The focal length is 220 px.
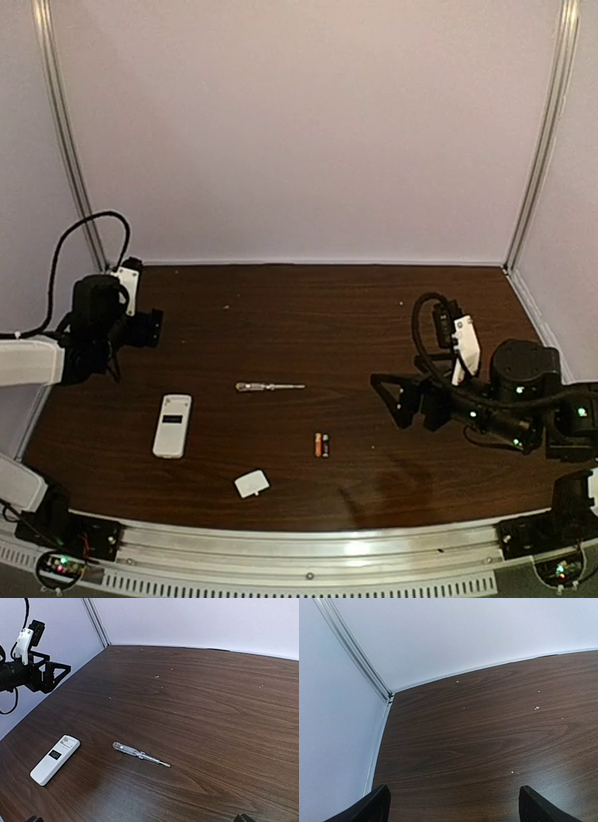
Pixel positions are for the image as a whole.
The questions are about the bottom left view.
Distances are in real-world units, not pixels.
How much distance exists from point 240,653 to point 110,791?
1.647 ft

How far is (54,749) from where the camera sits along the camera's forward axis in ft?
1.529

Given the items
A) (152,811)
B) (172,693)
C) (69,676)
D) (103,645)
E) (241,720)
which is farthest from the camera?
(103,645)

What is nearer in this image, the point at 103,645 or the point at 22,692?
the point at 22,692

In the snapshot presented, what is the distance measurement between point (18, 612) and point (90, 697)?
41.0 centimetres

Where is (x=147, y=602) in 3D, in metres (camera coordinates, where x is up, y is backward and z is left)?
(0.362, -0.684, 0.005)

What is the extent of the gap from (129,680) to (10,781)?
0.427 m

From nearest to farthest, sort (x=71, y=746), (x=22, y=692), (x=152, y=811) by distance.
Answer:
(x=152, y=811)
(x=71, y=746)
(x=22, y=692)

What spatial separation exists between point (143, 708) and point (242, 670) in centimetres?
26.9

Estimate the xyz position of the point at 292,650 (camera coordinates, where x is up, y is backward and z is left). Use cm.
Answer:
(16.2, -49.6, -38.9)

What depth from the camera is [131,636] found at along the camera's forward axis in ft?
2.729

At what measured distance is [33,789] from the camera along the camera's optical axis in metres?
0.410

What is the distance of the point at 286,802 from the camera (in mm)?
262

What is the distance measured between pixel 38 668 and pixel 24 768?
0.826 feet

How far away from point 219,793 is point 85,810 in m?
0.226

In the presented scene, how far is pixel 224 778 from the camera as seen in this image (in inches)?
12.85

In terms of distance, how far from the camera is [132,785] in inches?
14.34

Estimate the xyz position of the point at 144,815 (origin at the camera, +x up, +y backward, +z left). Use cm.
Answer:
(-16.4, -31.6, 0.6)

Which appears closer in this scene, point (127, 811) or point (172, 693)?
point (127, 811)

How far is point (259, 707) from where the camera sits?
41.6 centimetres

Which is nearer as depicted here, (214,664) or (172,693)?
(172,693)

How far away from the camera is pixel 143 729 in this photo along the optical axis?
0.463 m

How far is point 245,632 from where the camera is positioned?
0.557m
